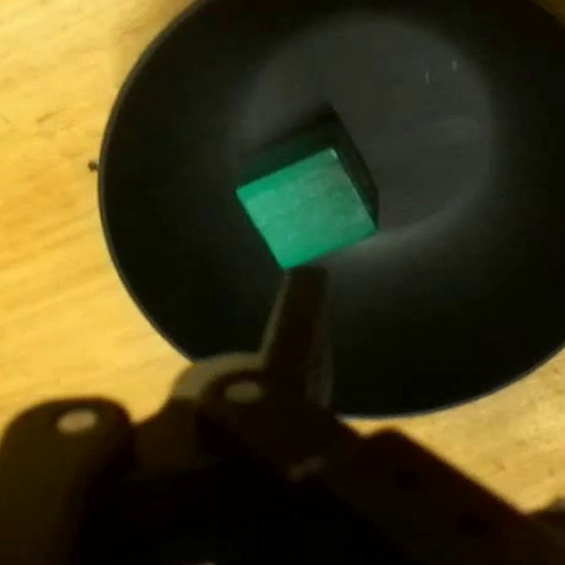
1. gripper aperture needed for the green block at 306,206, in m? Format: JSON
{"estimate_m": 0.042}
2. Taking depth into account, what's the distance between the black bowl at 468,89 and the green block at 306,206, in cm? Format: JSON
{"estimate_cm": 7.6}
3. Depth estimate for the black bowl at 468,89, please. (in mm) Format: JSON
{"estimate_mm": 341}
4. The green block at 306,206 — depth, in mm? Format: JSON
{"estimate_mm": 342}
